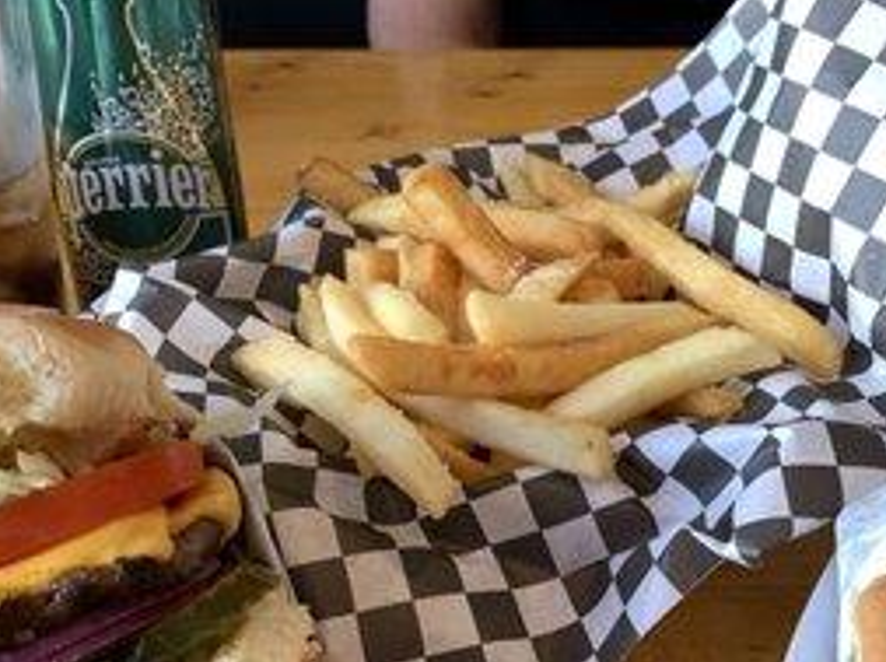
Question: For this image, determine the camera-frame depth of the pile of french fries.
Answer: 53.4 centimeters

